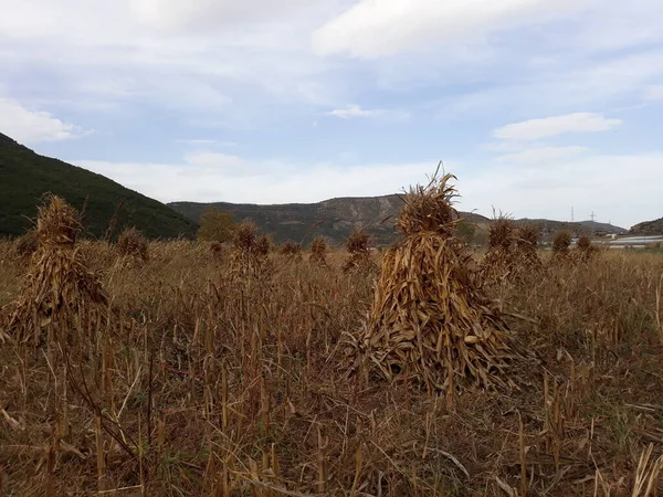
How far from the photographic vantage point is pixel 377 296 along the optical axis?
4.05 metres

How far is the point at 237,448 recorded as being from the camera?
2430 mm

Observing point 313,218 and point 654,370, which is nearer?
point 654,370

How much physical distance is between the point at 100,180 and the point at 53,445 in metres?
60.8

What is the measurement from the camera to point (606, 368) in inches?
161

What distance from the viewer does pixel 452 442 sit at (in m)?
2.76

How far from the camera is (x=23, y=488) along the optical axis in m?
2.25

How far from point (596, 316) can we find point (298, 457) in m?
4.24

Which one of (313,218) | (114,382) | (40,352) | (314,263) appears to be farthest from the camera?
(313,218)

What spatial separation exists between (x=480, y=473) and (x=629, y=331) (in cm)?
341

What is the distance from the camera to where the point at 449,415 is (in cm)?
305

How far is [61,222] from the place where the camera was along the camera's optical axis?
4762mm

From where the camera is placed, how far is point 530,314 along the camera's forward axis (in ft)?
17.4

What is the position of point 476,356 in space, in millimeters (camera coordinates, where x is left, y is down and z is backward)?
(-1038, 769, -3633)

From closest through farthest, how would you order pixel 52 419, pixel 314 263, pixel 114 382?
pixel 52 419
pixel 114 382
pixel 314 263

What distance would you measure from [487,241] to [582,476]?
588cm

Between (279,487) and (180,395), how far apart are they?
1.73m

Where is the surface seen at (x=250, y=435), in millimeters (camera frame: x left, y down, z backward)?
(425, 980, -2662)

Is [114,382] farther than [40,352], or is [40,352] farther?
[40,352]

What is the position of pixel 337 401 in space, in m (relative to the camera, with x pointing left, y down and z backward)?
(-0.04, 0.94, -3.11)

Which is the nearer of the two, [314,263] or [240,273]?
[240,273]

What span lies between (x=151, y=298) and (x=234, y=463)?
12.8ft

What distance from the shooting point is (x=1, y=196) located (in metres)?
42.6
